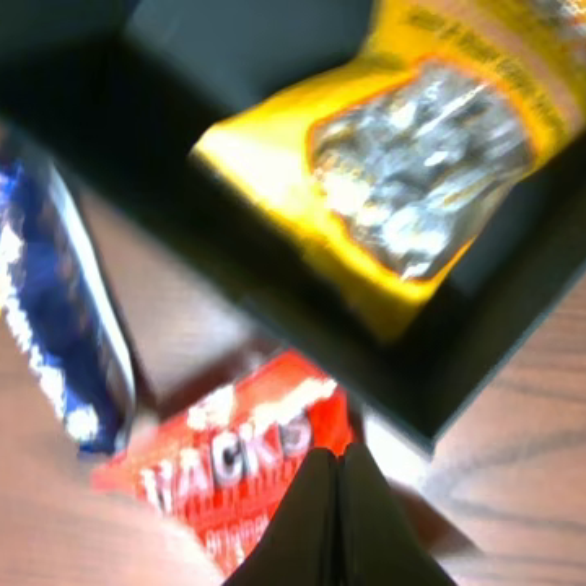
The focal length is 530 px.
Quick question, how long is the dark blue Cadbury packet seen at (59, 314)? Answer in centimetres. Round it.
=> 14
What distance is the dark blue Cadbury packet seen at (59, 314) from the camera at? Answer in centimetres. Round it.
=> 24
